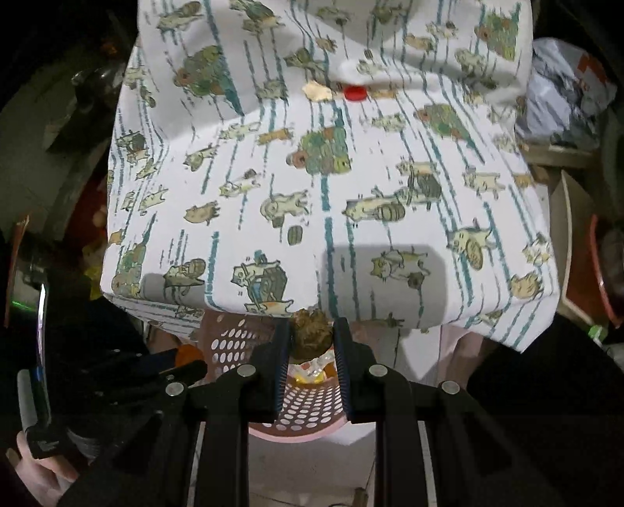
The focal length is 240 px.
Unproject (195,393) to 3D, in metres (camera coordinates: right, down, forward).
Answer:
(-0.040, 0.044, 0.065)

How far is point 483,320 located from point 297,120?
0.32m

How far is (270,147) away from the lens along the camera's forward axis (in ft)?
0.80

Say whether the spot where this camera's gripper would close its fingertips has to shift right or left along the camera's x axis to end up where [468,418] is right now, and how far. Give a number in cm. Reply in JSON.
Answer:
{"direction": "right", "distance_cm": 4.5}

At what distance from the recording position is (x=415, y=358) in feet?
1.46

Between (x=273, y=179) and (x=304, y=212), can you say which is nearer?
(x=304, y=212)

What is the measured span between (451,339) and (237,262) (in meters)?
0.43

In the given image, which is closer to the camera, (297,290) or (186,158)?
(297,290)

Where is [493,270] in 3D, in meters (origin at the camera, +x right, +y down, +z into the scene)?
(0.153, 0.007, 0.159)

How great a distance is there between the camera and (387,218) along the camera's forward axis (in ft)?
0.63

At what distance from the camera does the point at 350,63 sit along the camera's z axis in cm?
22.5

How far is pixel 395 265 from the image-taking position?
0.581ft

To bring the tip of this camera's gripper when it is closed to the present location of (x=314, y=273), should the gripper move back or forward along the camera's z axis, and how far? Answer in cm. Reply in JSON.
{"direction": "forward", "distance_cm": 5.7}

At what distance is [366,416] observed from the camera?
62 mm

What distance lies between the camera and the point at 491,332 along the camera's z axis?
19.7 centimetres

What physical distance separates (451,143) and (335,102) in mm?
153

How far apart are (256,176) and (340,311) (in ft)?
0.52

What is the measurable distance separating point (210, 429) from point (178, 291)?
0.602ft

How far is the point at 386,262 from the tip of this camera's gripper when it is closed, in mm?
84

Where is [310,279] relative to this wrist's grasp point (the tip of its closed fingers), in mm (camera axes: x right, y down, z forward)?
(-2, -24, 56)

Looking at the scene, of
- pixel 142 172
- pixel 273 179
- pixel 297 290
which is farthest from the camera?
pixel 142 172

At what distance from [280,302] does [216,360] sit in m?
0.22

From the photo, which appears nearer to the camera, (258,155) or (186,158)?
(258,155)

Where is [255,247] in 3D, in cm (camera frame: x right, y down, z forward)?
(-4.8, -1.3, 20.2)

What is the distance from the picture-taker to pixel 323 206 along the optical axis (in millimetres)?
205

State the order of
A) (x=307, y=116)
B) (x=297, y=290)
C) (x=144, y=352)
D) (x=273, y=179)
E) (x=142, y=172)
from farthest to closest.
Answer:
(x=144, y=352)
(x=142, y=172)
(x=307, y=116)
(x=273, y=179)
(x=297, y=290)

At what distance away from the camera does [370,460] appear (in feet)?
1.27
